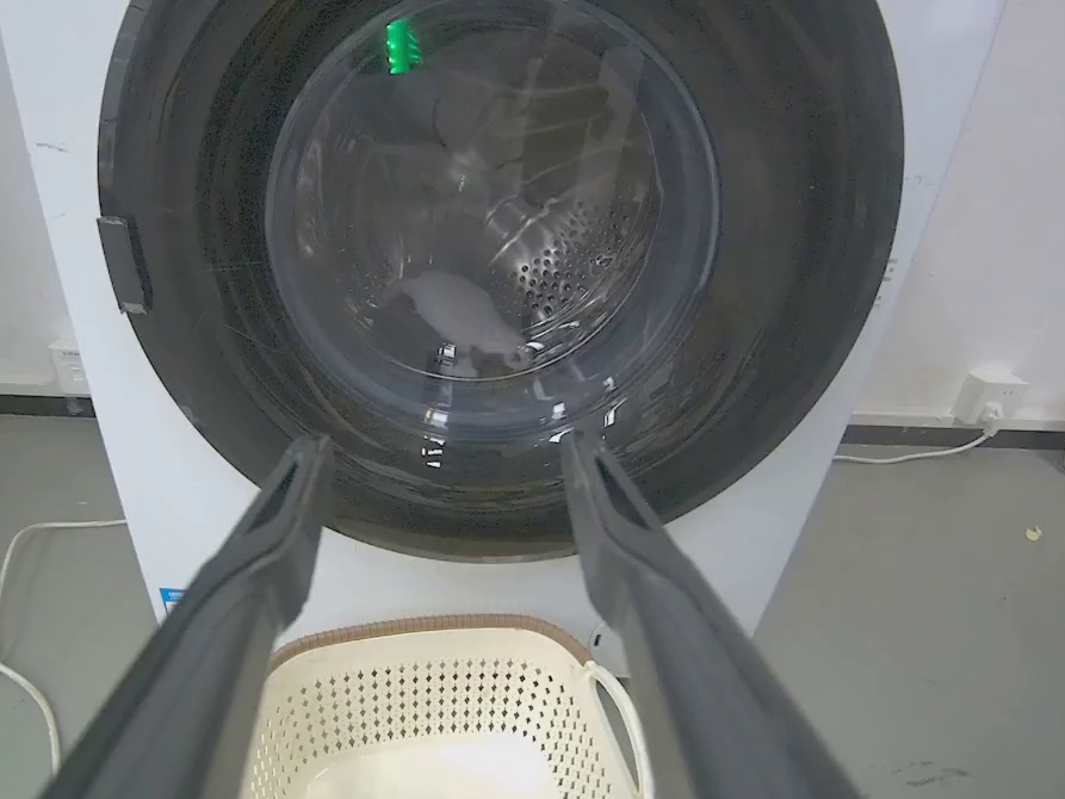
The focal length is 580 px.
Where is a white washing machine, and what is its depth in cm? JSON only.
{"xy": [497, 224], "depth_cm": 43.3}
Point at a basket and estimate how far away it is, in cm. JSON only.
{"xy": [439, 753], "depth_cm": 57.7}
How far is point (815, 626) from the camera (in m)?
0.737
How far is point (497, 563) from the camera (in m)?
0.546
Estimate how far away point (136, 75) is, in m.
0.328
